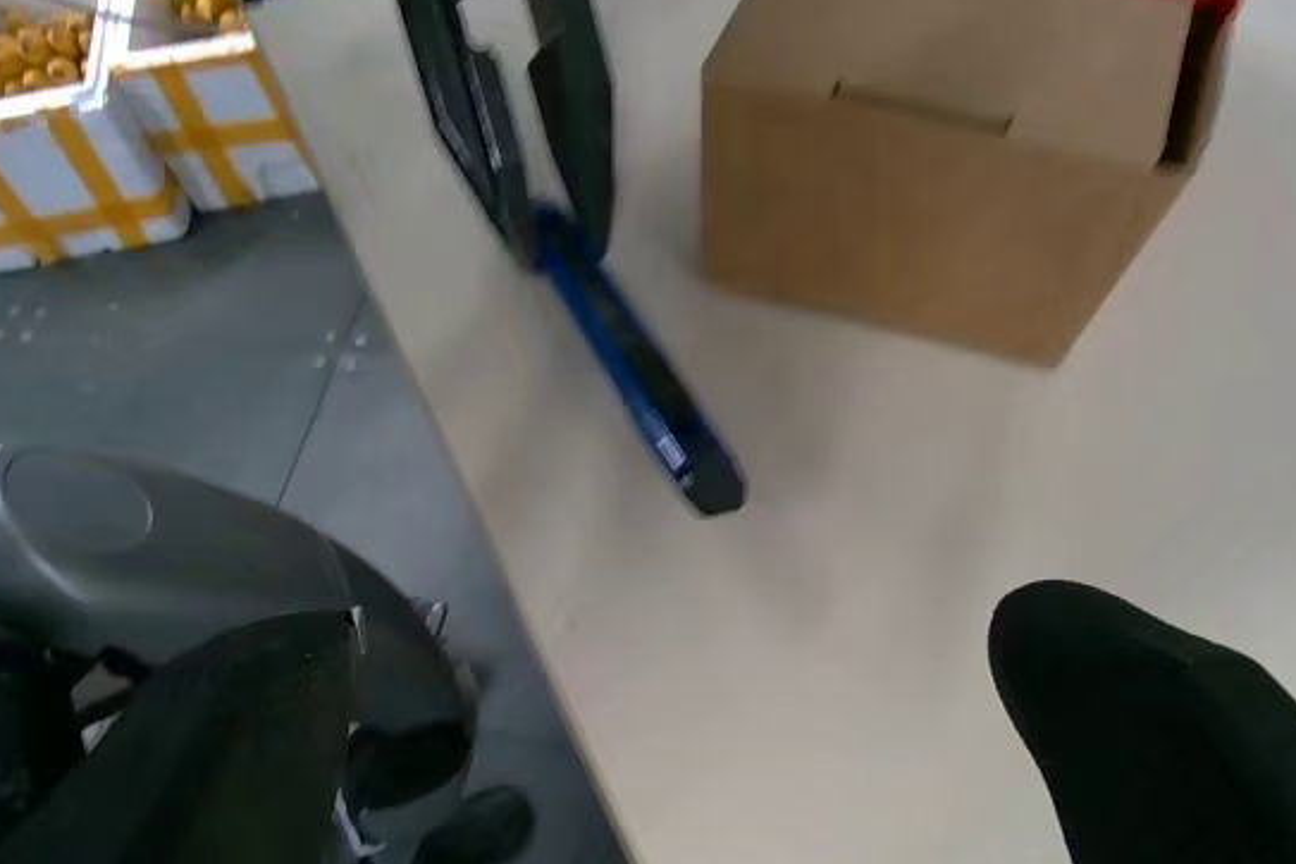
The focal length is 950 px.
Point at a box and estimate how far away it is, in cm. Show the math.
Position in the image: (943, 163)
Opposite edges: (702, 175), (1189, 175)
Apparent size = 1189 - 702 = 487 px
Actual size ~ 9.7 cm
Depth = focal length * actual size / apparent size = 950 * 9.7 / 487 = 18.9 cm
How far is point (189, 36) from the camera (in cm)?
126.6
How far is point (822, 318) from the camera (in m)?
0.23
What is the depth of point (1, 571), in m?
0.34
